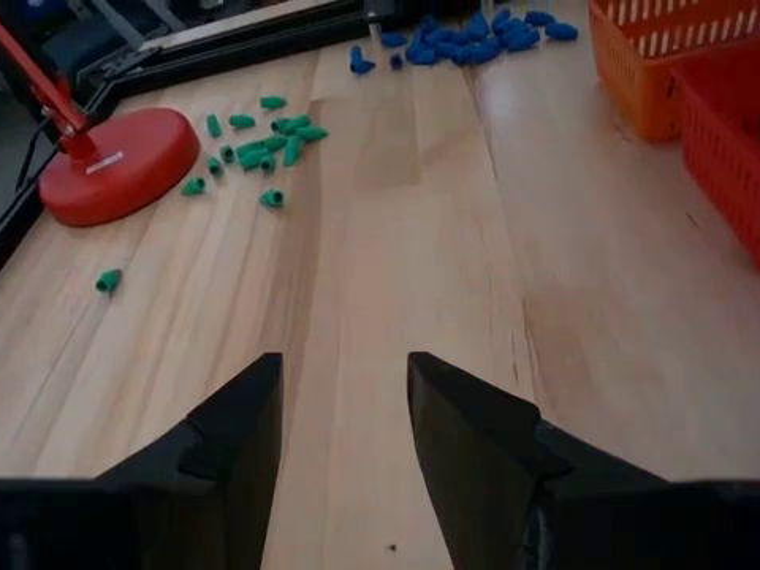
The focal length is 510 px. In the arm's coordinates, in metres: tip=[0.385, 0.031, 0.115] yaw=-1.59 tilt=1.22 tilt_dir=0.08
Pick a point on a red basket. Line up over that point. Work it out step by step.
Red basket: pixel (746, 84)
Where the gripper would land: below the image
Gap right in the image ≈ 0.202 m
Gap up in the image ≈ 0.192 m
Image right, in the arm's axes = (cos(yaw), sin(yaw)) = (cos(-1.59), sin(-1.59)) = (-0.019, -1.000)
Image up, in the arm's axes = (-sin(yaw), cos(yaw)) = (1.000, -0.019)
Move = gap right * image right + gap up * image up = 0.202 * (-0.019, -1.000) + 0.192 * (1.000, -0.019) = (0.188, -0.206) m
Goal = tip + move = (0.385, 0.031) + (0.188, -0.206) = (0.573, -0.175) m
Length of the move = sqrt(0.188^2 + (-0.206)^2) = 0.279 m
Lined up to begin with (within 0.02 m)? 0.279 >= 0.02, so no
